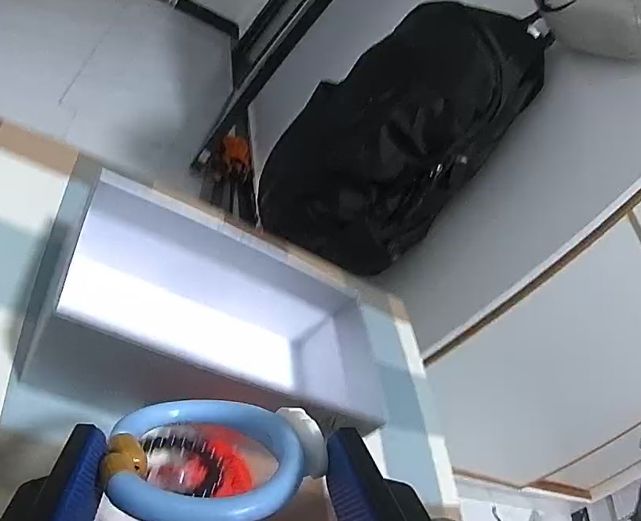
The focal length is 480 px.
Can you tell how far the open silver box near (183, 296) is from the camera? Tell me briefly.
Approximately 29.3 centimeters.
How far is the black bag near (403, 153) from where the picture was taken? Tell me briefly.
It's about 56.4 centimeters away.
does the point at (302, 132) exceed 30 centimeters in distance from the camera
yes
